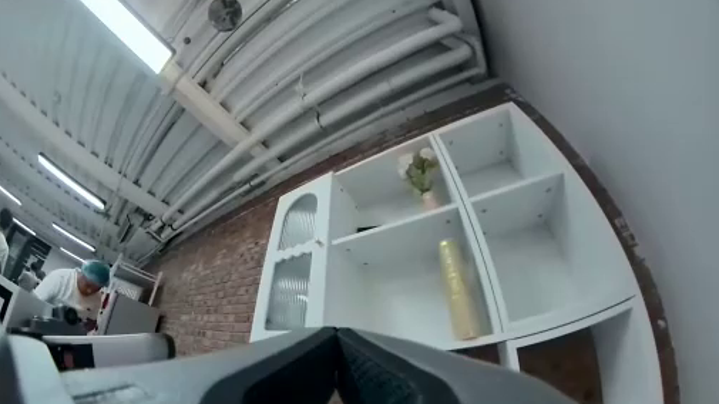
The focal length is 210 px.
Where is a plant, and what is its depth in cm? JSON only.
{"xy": [417, 167], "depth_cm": 73.6}
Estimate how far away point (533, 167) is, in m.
0.591
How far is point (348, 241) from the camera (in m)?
0.714
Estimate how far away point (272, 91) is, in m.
1.671
